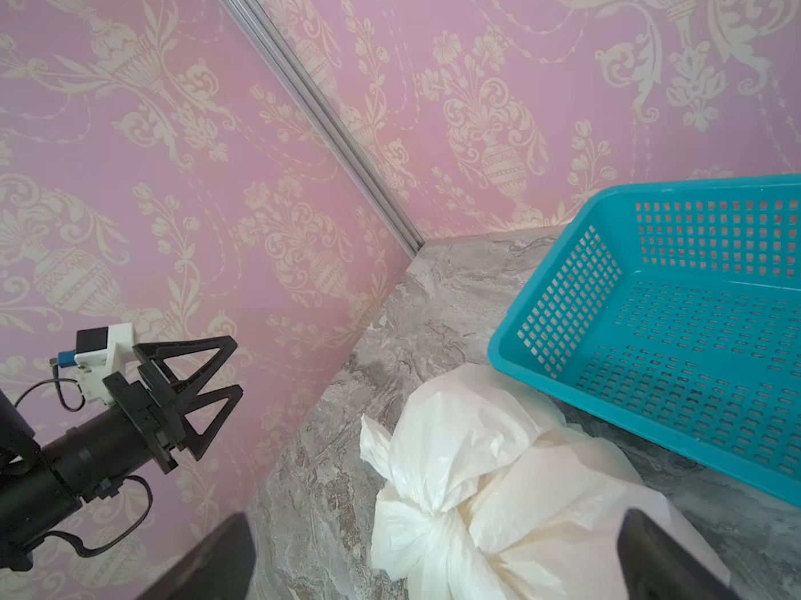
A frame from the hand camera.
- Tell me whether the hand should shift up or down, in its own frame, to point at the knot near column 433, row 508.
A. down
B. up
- A
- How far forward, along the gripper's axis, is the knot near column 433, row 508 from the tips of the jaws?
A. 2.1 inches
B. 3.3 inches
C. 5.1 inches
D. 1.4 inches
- C
